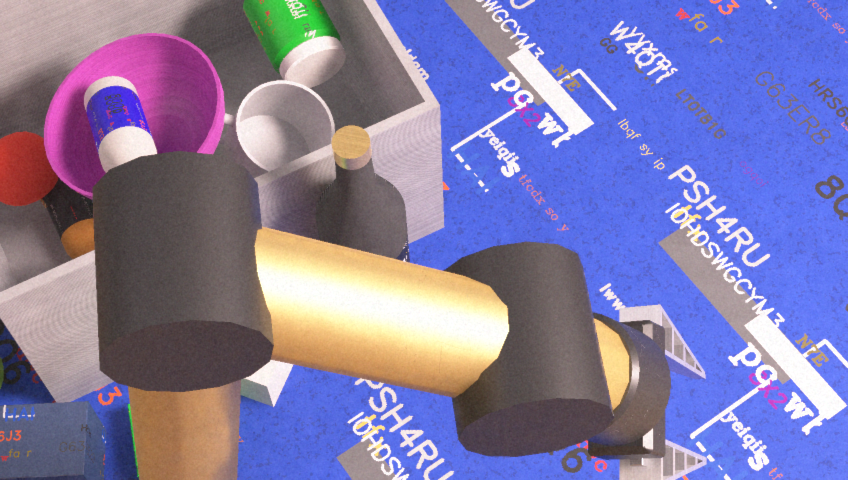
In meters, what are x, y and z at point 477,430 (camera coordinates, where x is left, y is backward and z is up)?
(-0.028, -0.787, -0.099)

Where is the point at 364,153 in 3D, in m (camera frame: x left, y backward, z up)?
(0.046, -1.168, 0.066)

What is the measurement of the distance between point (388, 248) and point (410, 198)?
0.136 m

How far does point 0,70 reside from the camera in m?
1.437

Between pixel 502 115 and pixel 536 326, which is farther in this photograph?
pixel 502 115

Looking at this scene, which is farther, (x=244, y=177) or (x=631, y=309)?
(x=631, y=309)

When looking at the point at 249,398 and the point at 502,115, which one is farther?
the point at 502,115

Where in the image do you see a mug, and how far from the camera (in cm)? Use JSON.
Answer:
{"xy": [276, 127], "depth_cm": 146.7}

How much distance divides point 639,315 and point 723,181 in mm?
566

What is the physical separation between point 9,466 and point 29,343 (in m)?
0.109

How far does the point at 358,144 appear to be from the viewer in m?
1.172

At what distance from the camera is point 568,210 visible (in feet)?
4.861

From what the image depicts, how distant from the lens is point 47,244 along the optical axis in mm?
1477

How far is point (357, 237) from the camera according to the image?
4.092 feet

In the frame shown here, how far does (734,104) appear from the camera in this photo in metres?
1.532

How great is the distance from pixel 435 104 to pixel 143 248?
0.609 m

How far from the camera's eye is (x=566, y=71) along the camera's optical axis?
155.6 centimetres

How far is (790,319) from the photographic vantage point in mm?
1422
